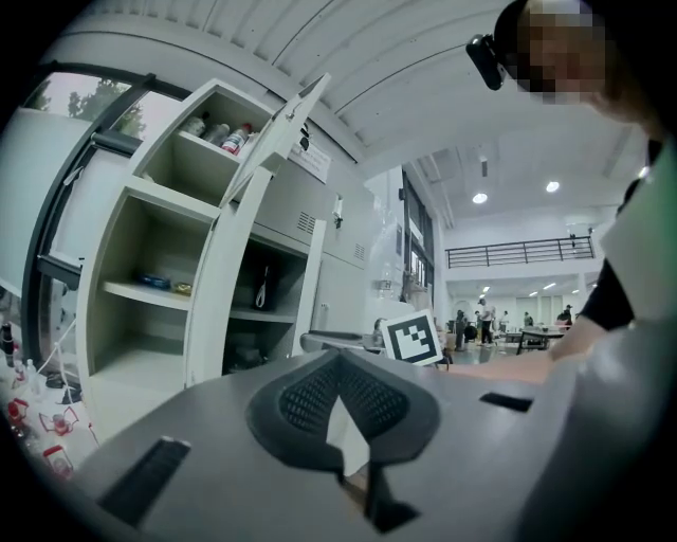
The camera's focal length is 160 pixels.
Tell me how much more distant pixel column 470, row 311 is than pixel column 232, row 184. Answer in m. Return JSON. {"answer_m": 3.85}
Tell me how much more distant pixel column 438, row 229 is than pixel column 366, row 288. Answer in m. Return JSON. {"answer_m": 4.37}
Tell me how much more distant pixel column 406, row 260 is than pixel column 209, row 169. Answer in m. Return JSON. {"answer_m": 2.73}
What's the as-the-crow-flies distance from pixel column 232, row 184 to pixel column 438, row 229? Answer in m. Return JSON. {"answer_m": 6.31}
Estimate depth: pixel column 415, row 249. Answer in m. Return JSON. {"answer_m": 3.68}
